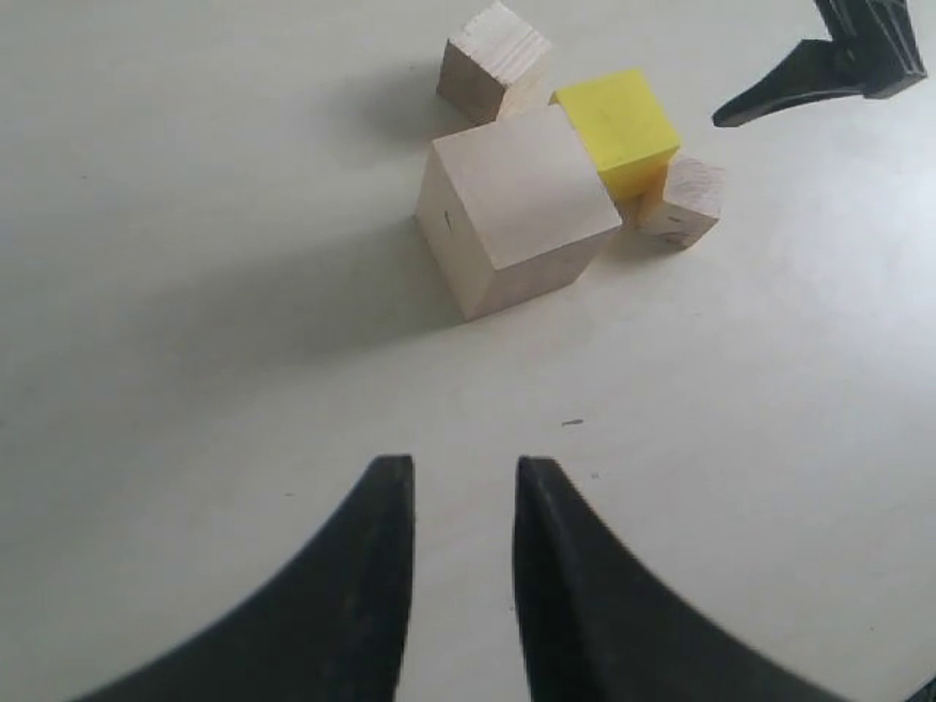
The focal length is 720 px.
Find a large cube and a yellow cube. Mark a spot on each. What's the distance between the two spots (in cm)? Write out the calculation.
Large cube: pixel (515, 211), depth ≈ 37.3 cm
Yellow cube: pixel (625, 130), depth ≈ 42.8 cm
Difference in the image plane ≈ 8.8 cm
Depth difference = 42.8 − 37.3 = 5.5 cm
Straight-line distance = √(difference in the image plane² + depth difference²) = √(8.8² + 5.5²) = 10.4 cm
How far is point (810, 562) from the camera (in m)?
0.416
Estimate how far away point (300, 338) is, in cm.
41.1
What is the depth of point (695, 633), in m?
0.070
